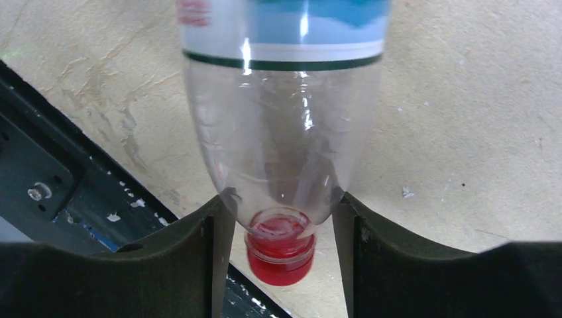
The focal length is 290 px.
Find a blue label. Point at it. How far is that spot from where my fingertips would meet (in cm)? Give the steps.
Where the fingertips would meet: at (283, 193), depth ≈ 15.0 cm
Blue label: at (287, 21), depth ≈ 11.4 cm
Ahead = object depth − fingertip depth = 11.4 − 15.0 = -3.6 cm
Right of the fingertips ≈ 0.2 cm
Down from the fingertips ≈ -7.3 cm
Total distance = √(ahead² + right² + down²) = √((-3.6)² + 0.2² + (-7.3)²) = 8.1 cm
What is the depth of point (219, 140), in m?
0.150
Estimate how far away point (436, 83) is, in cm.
11.6
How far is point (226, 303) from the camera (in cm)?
22.1
